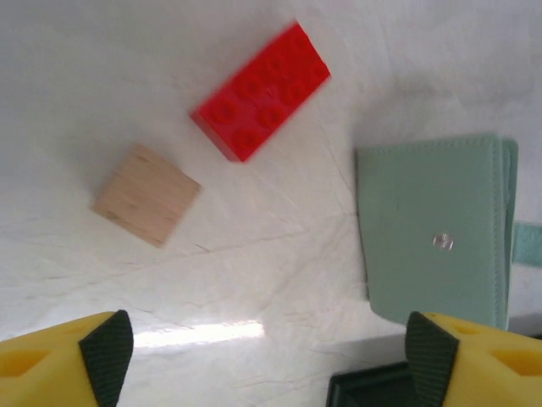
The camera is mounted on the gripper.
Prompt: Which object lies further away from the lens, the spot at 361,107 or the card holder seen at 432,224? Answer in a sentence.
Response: Comparing the card holder seen at 432,224 and the spot at 361,107, the more distant object is the spot at 361,107.

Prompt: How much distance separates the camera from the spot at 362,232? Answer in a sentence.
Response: The distance from the camera to the spot at 362,232 is 206 millimeters.

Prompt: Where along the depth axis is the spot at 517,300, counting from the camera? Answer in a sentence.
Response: The z-distance from the camera to the spot at 517,300 is 305 millimeters.

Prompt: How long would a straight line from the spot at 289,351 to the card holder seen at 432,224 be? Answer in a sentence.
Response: Between the spot at 289,351 and the card holder seen at 432,224, the distance is 110 millimeters.

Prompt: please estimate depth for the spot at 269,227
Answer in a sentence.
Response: Looking through the camera, the spot at 269,227 is about 182 millimeters away.

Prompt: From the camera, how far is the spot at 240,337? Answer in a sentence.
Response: The camera is separated from the spot at 240,337 by 184 millimeters.

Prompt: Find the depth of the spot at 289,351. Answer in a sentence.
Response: The depth of the spot at 289,351 is 200 millimeters.

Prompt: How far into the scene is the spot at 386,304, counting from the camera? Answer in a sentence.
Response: From the lens, the spot at 386,304 is about 208 millimeters away.

